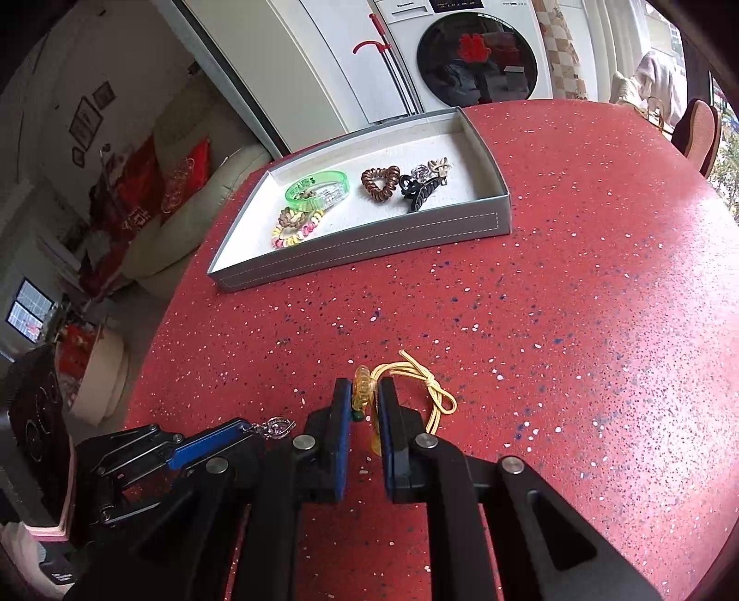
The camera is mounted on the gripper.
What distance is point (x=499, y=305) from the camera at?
16.5 centimetres.

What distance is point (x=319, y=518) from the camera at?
13.8 centimetres.

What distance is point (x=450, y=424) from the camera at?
14.2 centimetres.

